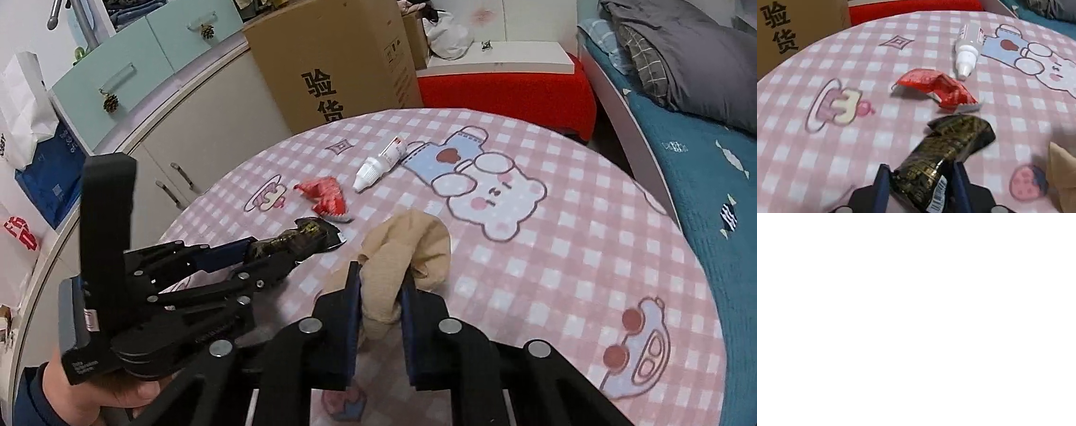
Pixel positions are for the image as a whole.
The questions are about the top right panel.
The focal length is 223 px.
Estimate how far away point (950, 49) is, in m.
0.211
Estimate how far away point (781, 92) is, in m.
0.172
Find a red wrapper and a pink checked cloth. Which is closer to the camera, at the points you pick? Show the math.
Red wrapper: at (936, 87), depth ≈ 16.4 cm
Pink checked cloth: at (773, 144), depth ≈ 14.1 cm
Comparison: 14.1 < 16.4
Closer to the camera: pink checked cloth
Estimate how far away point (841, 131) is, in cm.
15.1
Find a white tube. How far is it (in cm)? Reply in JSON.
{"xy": [968, 45], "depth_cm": 18.4}
